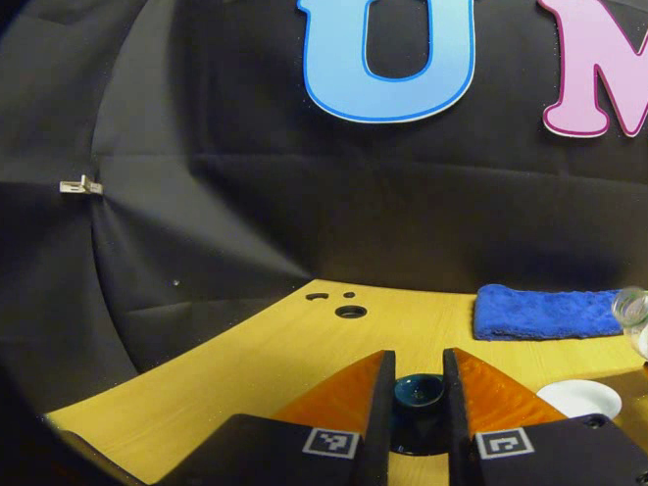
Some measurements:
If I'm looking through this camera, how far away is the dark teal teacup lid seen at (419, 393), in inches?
Approximately 4.6 inches.

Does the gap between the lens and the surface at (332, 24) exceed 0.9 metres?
no

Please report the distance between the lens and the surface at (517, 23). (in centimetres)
The depth is 29.1 centimetres.

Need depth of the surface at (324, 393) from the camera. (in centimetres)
I'd say 11.2 centimetres.

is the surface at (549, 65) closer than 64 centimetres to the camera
yes

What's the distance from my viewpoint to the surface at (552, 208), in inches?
The depth is 15.3 inches.

